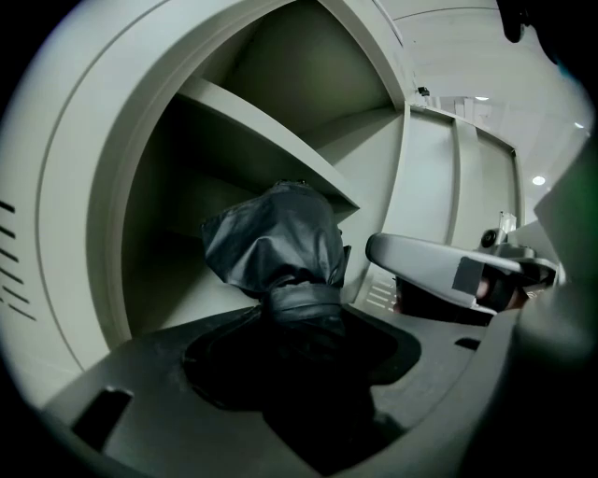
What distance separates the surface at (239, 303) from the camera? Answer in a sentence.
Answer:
The surface at (239, 303) is at a depth of 18.7 cm.
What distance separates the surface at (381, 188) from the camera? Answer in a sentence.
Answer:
The surface at (381, 188) is at a depth of 20.8 cm.
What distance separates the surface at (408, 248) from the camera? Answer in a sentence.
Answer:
The surface at (408, 248) is at a depth of 7.2 cm.
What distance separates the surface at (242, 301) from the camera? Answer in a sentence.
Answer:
The surface at (242, 301) is at a depth of 19.5 cm.
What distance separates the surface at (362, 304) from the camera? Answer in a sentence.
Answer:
The surface at (362, 304) is at a depth of 19.6 cm.
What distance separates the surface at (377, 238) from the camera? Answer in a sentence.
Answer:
The surface at (377, 238) is at a depth of 9.1 cm.
